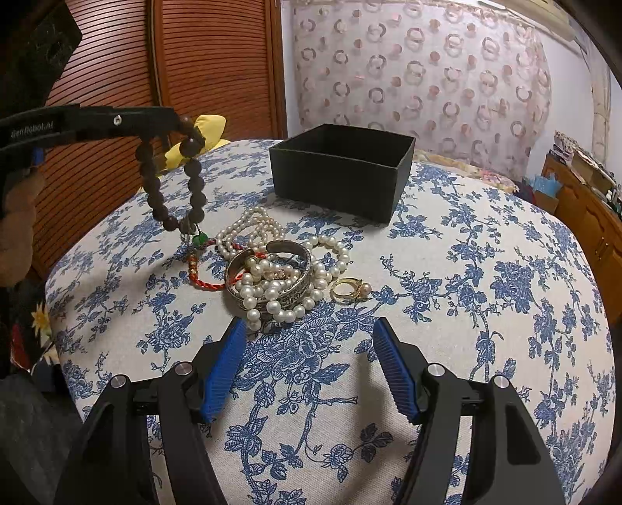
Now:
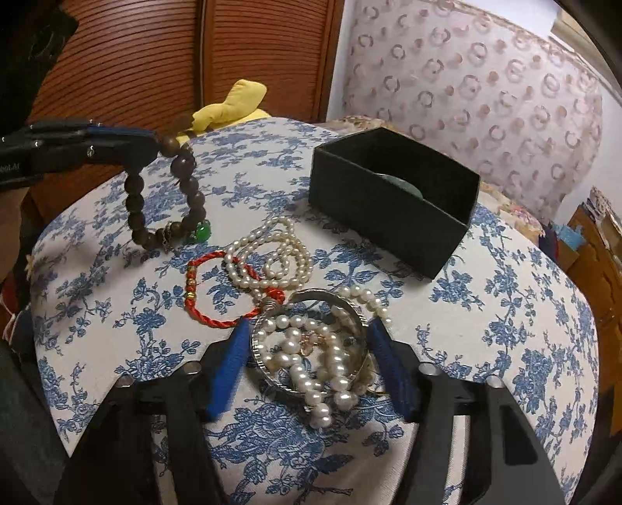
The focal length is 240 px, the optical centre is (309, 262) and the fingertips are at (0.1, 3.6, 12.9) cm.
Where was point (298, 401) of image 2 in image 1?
[290, 326]
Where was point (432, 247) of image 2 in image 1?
[375, 196]
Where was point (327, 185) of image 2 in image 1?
[285, 175]
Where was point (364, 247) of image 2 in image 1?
[325, 214]
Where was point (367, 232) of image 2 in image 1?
[325, 202]
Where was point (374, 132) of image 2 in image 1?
[319, 129]
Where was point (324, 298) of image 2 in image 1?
[295, 249]
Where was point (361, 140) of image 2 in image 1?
[308, 137]
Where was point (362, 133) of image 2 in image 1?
[308, 131]
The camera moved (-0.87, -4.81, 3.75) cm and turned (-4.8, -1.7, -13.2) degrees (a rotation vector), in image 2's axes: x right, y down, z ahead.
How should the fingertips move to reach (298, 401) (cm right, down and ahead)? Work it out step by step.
Match in image 1: (290, 326)
Lens distortion: too large to triangulate
Depth by eye ≈ 10.9 cm
Right of the camera ≈ -0.6 cm
Down from the camera ≈ 7.2 cm
From the fingertips = (right, down, depth) − fingertips = (-0.6, 7.2, 10.9) − (0.1, 3.6, 12.9) = (-0.7, 3.6, -2.0) cm
Between the fingers? no
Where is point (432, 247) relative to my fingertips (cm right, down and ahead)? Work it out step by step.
Match in image 1: (375, 196)
Lens distortion: small
With the camera's turn undone = (375, 196) rotated by (4.8, 1.7, 13.2) degrees = (401, 192)
Parallax in y = 192 − 247 = -55 px
Pixels from centre = 192 − 262 = -70 px
Depth = (focal length × move down − pixels from centre × move ahead) ÷ parallax = (240 × (-4.81) − (-70) × 3.75) ÷ (-55) = (-1154.4 − (-262.5)) ÷ (-55) = -891.9 ÷ (-55) = 16.2 cm
Right of the camera ≈ 9.2 cm
Down from the camera ≈ -1.1 cm
From the fingertips = (right, down, depth) − fingertips = (9.2, -1.1, 16.2) − (0.1, 3.6, 12.9) = (9.1, -4.7, 3.3) cm
Between the fingers? no
